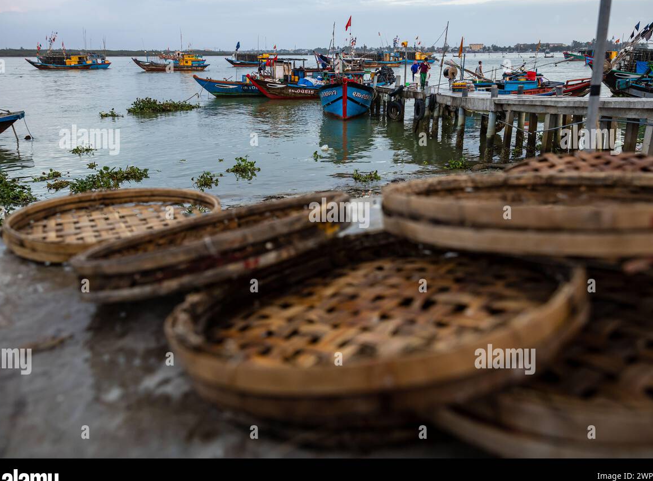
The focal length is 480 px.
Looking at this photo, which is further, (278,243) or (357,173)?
(357,173)

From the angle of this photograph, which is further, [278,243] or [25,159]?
[25,159]

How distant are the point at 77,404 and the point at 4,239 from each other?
2.45m

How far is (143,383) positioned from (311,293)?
930mm

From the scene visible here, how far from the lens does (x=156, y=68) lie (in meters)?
76.7

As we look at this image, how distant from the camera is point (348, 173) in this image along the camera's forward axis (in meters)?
14.5

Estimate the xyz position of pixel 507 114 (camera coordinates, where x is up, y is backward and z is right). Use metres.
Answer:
(3.91, -14.81, 5.59)

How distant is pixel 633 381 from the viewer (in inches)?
65.2

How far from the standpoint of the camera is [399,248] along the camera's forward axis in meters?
3.06

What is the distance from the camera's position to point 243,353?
5.96ft

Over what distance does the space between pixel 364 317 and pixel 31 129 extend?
26610 mm

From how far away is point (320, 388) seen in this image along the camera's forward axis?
152 cm

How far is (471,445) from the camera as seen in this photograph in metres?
1.88

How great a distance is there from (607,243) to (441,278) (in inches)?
33.0

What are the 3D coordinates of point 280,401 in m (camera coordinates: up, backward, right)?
(-0.53, -1.61, -0.15)

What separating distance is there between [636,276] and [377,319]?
4.48ft

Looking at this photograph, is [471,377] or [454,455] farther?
[454,455]

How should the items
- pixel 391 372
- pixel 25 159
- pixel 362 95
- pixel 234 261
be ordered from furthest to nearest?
pixel 362 95, pixel 25 159, pixel 234 261, pixel 391 372

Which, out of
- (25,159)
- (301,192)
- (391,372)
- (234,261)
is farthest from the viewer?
(25,159)

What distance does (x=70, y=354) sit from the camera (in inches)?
105

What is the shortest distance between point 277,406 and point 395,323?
63 centimetres

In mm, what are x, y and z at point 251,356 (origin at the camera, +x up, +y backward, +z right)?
(-454, -1911, -295)

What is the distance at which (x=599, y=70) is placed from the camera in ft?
17.6
